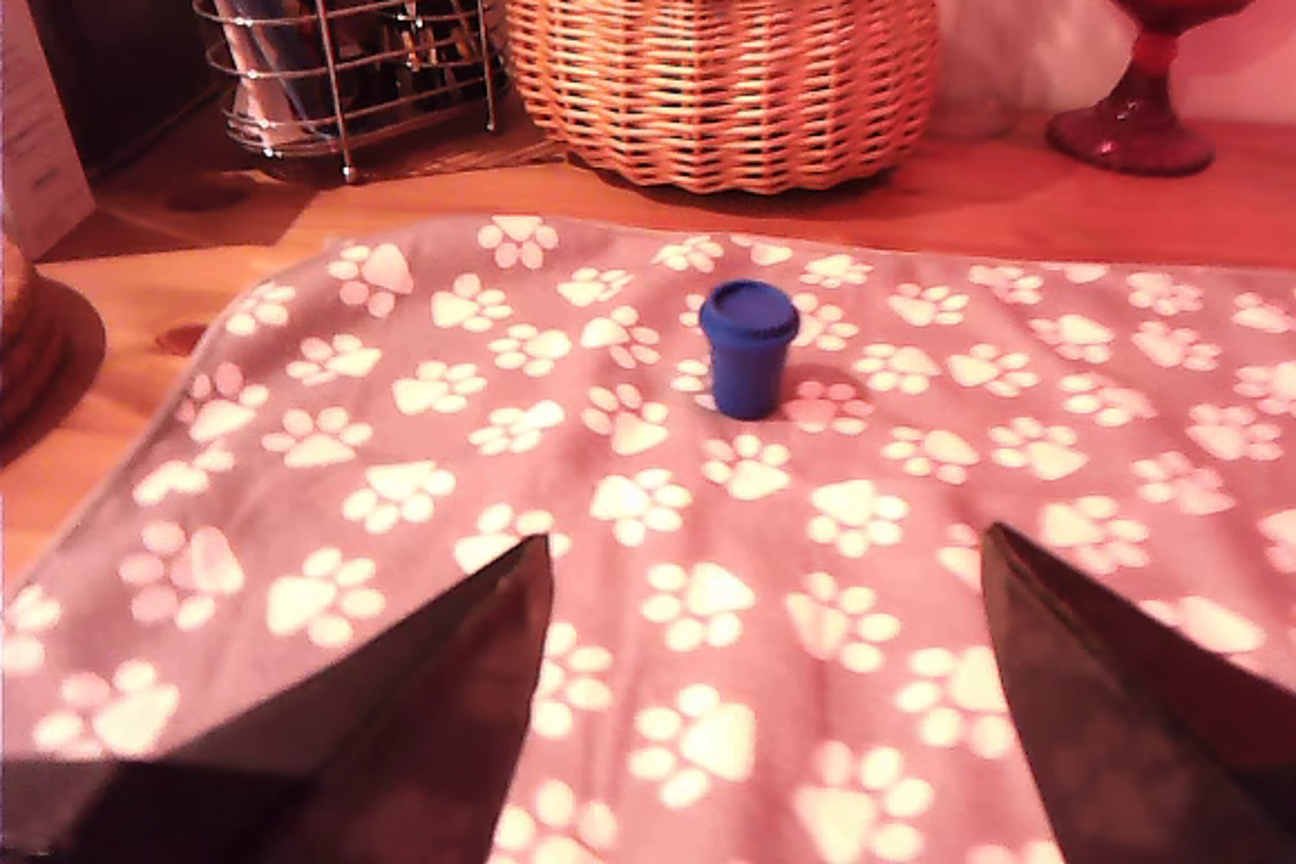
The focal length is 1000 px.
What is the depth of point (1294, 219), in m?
0.52
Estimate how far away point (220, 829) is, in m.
0.06
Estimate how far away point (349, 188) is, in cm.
51.3
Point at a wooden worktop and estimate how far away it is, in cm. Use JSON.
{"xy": [1250, 197], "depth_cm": 54.2}
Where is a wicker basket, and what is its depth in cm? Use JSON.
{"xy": [720, 30], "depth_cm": 44.6}
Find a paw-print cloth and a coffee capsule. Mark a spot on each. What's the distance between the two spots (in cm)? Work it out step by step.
Paw-print cloth: pixel (897, 465), depth: about 34.4 cm
Coffee capsule: pixel (747, 344), depth: about 34.0 cm
Offset in the image plane: about 6.6 cm
Depth offset = 34.4 - 34.0 = 0.4 cm
Distance = sqrt(offset in the image plane^2 + depth offset^2) = sqrt(6.6^2 + 0.4^2) = 6.6 cm
